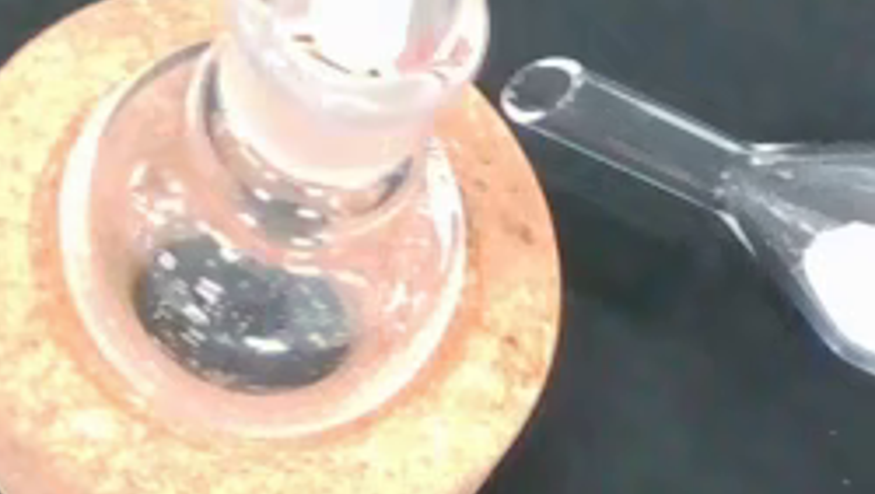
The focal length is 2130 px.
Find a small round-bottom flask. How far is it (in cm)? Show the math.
Pixel: (264, 197)
Edge pixels: (79, 143), (452, 177)
Apparent size = sqrt((452 - 79)^2 + (177 - 143)^2) = 375 px
Real size: about 4.6 cm
Depth = focal length * real size / apparent size = 2130 * 4.6 / 375 = 26.1 cm
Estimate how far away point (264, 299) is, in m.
0.258
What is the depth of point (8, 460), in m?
0.269
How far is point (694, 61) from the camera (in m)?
0.336
